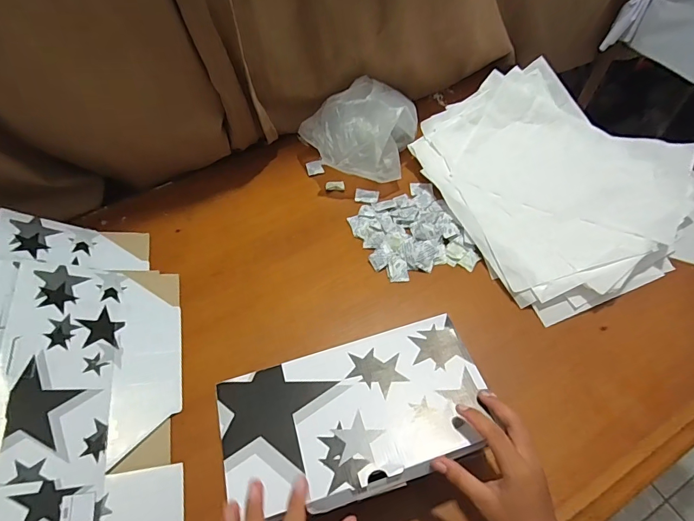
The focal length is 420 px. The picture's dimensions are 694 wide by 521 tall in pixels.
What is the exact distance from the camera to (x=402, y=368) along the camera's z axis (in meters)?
0.46

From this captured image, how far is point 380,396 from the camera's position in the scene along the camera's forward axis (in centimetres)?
44.6

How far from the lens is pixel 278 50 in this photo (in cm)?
64.8

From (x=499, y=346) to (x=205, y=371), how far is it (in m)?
0.41

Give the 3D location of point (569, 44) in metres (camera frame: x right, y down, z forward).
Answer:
(0.499, -0.484, 0.941)

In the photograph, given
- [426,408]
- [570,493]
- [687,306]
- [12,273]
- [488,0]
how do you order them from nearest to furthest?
1. [426,408]
2. [570,493]
3. [12,273]
4. [687,306]
5. [488,0]

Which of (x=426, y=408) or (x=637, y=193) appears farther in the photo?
(x=637, y=193)

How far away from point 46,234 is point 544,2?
0.97 m

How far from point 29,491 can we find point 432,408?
424mm

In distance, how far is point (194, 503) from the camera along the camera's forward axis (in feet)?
1.61

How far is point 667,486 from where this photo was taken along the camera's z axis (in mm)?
1094

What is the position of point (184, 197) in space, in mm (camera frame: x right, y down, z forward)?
(-295, -114, 761)

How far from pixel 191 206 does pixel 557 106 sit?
673 mm

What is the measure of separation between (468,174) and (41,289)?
0.66 m

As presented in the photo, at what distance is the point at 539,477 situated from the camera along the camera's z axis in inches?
15.05

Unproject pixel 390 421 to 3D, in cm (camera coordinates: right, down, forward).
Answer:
(4.4, 16.4, 42.8)

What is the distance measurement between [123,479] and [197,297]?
0.823 ft

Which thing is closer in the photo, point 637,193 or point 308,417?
point 308,417

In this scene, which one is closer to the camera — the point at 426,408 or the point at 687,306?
the point at 426,408

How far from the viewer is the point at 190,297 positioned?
637 mm

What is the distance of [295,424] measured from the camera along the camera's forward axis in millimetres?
433

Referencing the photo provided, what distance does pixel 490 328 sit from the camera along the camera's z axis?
60.2 cm

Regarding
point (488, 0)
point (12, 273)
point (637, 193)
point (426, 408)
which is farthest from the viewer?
point (488, 0)
